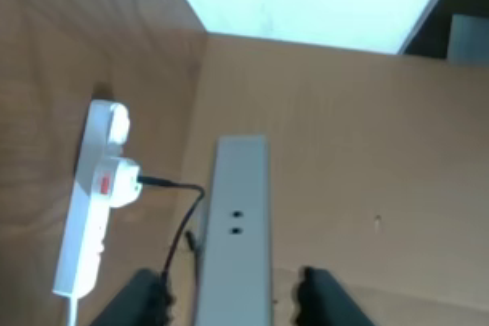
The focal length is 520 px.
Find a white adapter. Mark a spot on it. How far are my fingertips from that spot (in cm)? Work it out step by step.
Where the fingertips would meet: at (231, 297), depth ≈ 9.5 cm
White adapter: at (106, 187), depth ≈ 52.2 cm
Forward = object depth - fingertip depth = 52.2 - 9.5 = 42.7 cm
Right of the fingertips ≈ -13.0 cm
Down from the fingertips ≈ 4.1 cm
Distance = √(forward² + right² + down²) = √(42.7² + (-13.0)² + 4.1²) = 44.8 cm
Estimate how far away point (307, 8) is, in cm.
79.5
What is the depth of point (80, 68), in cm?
52.5
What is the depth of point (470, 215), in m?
0.854
